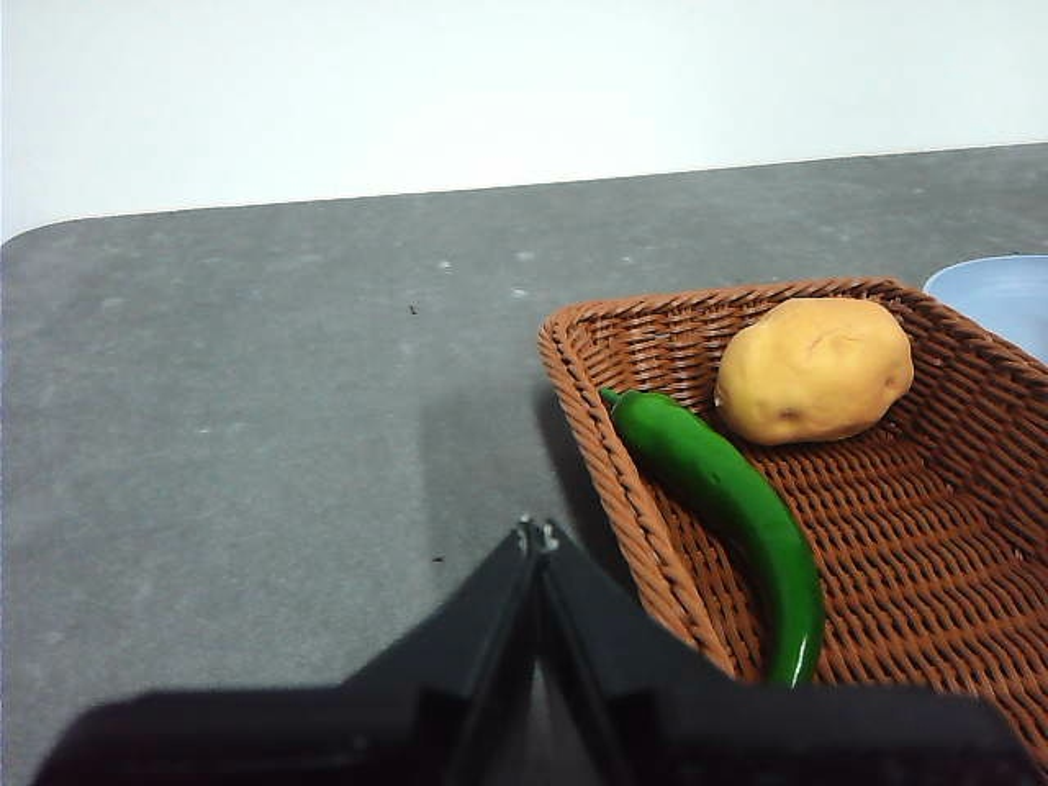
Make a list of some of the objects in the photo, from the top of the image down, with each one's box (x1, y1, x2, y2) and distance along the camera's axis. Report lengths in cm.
1. light blue plate: [924, 255, 1048, 362], 47.7 cm
2. brown wicker basket: [539, 278, 1048, 768], 29.5 cm
3. yellow potato: [716, 298, 914, 445], 30.7 cm
4. green chili pepper: [601, 388, 824, 688], 28.9 cm

